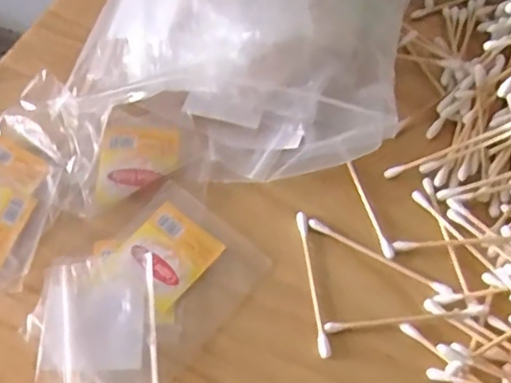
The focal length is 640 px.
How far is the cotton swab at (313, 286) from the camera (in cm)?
29.1
